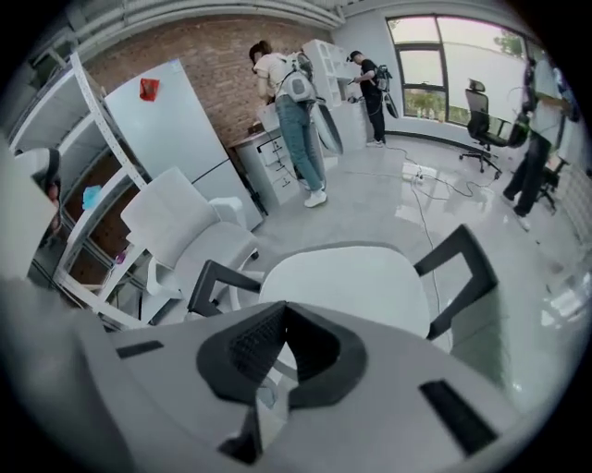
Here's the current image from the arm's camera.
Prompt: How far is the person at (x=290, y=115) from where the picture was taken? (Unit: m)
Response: About 0.838 m from the camera.

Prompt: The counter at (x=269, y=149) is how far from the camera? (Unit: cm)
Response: Maybe 107.6 cm.

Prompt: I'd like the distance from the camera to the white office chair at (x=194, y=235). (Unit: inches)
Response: The camera is 32.1 in from the white office chair at (x=194, y=235).

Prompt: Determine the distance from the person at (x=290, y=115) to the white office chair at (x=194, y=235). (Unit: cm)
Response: It comes to 109.2 cm.

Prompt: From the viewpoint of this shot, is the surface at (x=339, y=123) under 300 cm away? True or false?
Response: true

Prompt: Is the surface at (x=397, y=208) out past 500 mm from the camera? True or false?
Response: true

